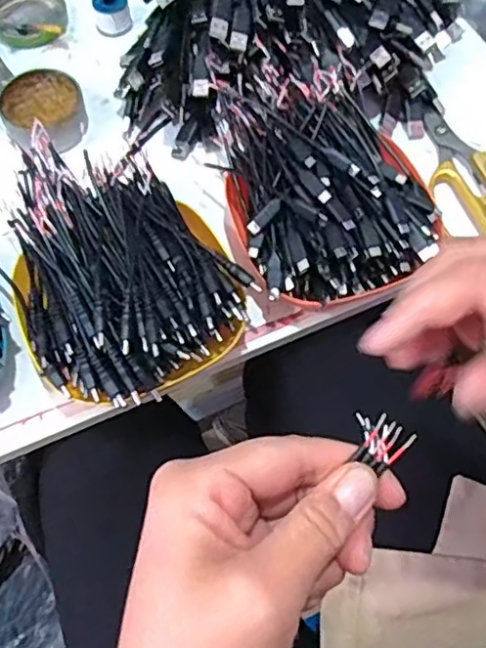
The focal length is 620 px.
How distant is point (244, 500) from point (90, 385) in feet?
0.575

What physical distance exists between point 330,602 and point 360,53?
0.393 meters

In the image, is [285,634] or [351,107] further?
[351,107]

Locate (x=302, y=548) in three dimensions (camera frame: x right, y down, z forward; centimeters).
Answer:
(1.9, 7.2, 19.5)

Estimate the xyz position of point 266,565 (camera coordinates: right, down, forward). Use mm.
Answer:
(7, 75, 189)

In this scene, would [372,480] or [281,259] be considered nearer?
[372,480]

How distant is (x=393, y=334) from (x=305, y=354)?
0.208 metres

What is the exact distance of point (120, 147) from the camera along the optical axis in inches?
19.03

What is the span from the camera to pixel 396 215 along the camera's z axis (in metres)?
0.395

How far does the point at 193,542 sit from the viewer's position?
192 mm

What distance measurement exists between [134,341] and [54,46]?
1.050 feet

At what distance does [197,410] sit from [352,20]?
1.827 feet

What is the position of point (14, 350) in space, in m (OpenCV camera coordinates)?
(-0.154, 0.018, 0.410)

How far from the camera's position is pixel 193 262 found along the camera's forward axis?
38.1 centimetres

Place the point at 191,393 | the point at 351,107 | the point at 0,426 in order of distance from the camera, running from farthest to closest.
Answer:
the point at 191,393 → the point at 351,107 → the point at 0,426

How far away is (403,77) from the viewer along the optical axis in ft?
1.619

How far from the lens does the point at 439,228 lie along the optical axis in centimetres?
42.8

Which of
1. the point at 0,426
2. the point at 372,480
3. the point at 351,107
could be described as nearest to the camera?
the point at 372,480

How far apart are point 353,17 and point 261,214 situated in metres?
0.181

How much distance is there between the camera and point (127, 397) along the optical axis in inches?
13.86

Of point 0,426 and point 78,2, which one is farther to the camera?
point 78,2

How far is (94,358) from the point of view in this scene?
35.7 centimetres

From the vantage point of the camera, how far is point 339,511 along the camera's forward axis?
0.209m
